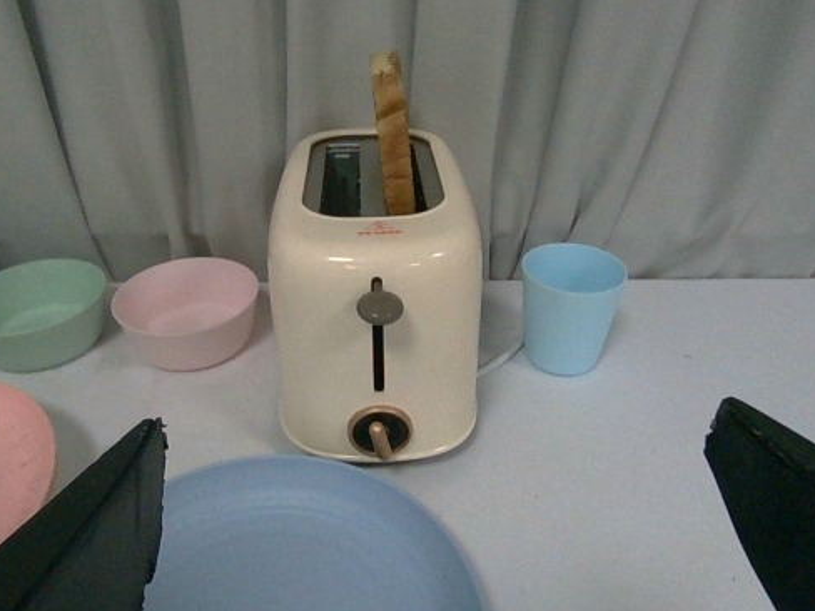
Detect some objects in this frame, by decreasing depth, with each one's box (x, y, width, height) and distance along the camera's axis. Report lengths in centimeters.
1. pink bowl: [112, 257, 147, 114]; 59.4 cm
2. light blue cup: [521, 242, 107, 134]; 46.8 cm
3. bread slice: [371, 50, 45, 165]; 40.4 cm
4. cream toaster: [269, 130, 214, 332]; 34.9 cm

